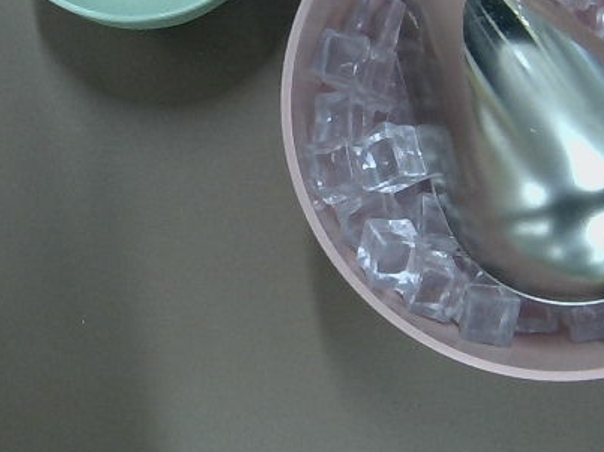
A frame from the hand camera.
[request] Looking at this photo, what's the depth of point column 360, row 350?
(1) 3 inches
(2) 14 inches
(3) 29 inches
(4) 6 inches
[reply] 2
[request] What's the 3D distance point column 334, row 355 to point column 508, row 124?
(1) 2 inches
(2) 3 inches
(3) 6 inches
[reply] 3
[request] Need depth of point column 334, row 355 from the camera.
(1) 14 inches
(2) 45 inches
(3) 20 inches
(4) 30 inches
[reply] 1
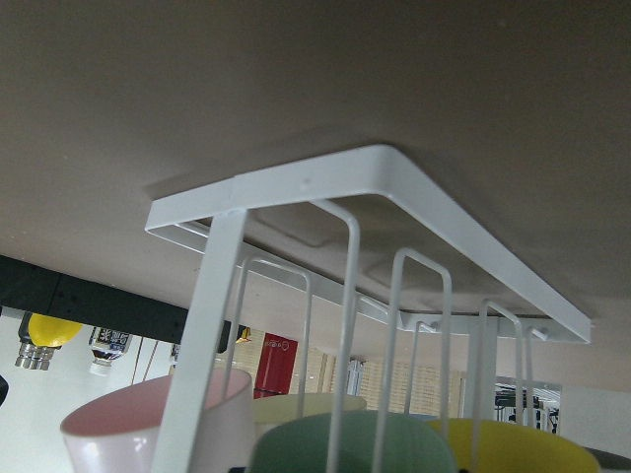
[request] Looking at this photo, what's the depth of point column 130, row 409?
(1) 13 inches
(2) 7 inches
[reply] 2
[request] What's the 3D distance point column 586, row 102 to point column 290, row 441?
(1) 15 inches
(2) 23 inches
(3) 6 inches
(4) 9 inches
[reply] 3
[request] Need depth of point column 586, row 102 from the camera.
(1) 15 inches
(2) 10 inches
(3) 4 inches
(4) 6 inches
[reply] 3
